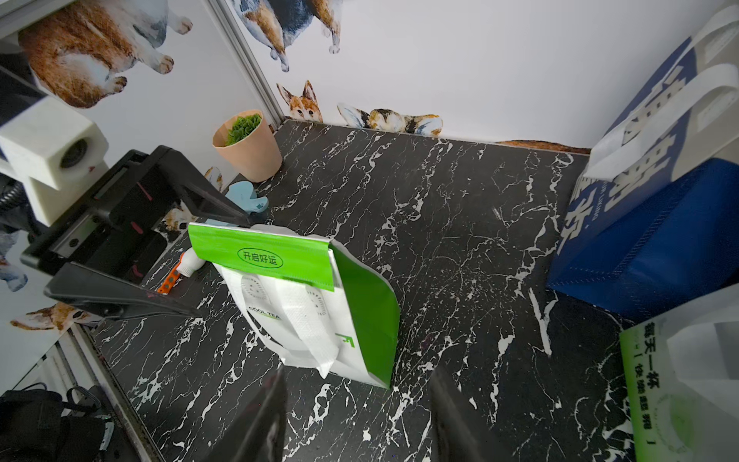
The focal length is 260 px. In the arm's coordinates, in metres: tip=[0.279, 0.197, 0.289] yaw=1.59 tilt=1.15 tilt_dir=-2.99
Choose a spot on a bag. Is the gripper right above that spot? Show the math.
Bag: at (321, 303)
Where the gripper would land: (427, 429)
Gap right in the image: about -0.044 m
Gap up in the image: about 0.057 m
Image right, in the arm's axes = (cos(yaw), sin(yaw)) = (cos(1.59), sin(1.59)) = (-0.019, 1.000)
Image up, in the arm's axes = (-sin(yaw), cos(yaw)) = (-1.000, -0.019)
Move = gap right * image right + gap up * image up = -0.044 * (-0.019, 1.000) + 0.057 * (-1.000, -0.019) = (-0.056, -0.045) m
Goal = tip + move = (0.279, 0.197) + (-0.056, -0.045) = (0.223, 0.152) m
Length of the move = sqrt((-0.056)^2 + (-0.045)^2) = 0.072 m
Lined up (within 0.02 m)? 0.072 >= 0.02, so no
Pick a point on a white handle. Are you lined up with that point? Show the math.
White handle: at (599, 169)
Where the gripper would land: (427, 429)
Gap right in the image: about 0.212 m
Gap up in the image: about 0.190 m
Image right, in the arm's axes = (cos(yaw), sin(yaw)) = (cos(1.59), sin(1.59)) = (-0.019, 1.000)
Image up, in the arm's axes = (-sin(yaw), cos(yaw)) = (-1.000, -0.019)
Move = gap right * image right + gap up * image up = 0.212 * (-0.019, 1.000) + 0.190 * (-1.000, -0.019) = (-0.194, 0.208) m
Goal = tip + move = (0.279, 0.197) + (-0.194, 0.208) = (0.085, 0.405) m
Length of the move = sqrt((-0.194)^2 + 0.208^2) = 0.284 m
Lined up (within 0.02 m)? 0.284 >= 0.02, so no
